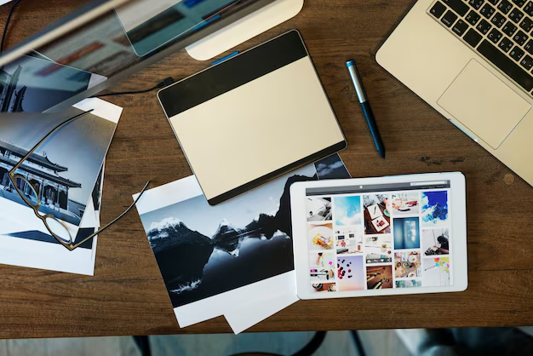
Question: Is the eyeglasses nearer than 2000 millimetres to the camera or not?
1: Yes 2: No
Answer: 1: Yes

Question: Compute the depth of the tablet white bezel in camera coordinates.
1: 576 millimetres 2: 871 millimetres 3: 381 millimetres
Answer: 2: 871 millimetres

Question: What distance is the blue pen from the camera at?
1: 428 millimetres 2: 866 millimetres 3: 609 millimetres 4: 1233 millimetres
Answer: 2: 866 millimetres

Question: From the viewpoint of this shot, is the point at (250, 255) under 670 millimetres away?
1: Yes 2: No
Answer: 2: No

Question: What's the depth of the point at (158, 269) in this frame?
1: 890 millimetres 2: 1370 millimetres
Answer: 1: 890 millimetres

Question: In this picture, how far from the camera is the point at (46, 258)?
1: 890 millimetres 2: 3916 millimetres 3: 1867 millimetres 4: 425 millimetres
Answer: 1: 890 millimetres

Question: Give me the range from the camera to the point at (232, 301).
1: 597 millimetres 2: 888 millimetres
Answer: 2: 888 millimetres

Question: Now find how far the tablet white bezel at (398, 179) is from the point at (232, 301).
1: 507 millimetres 2: 286 millimetres
Answer: 2: 286 millimetres

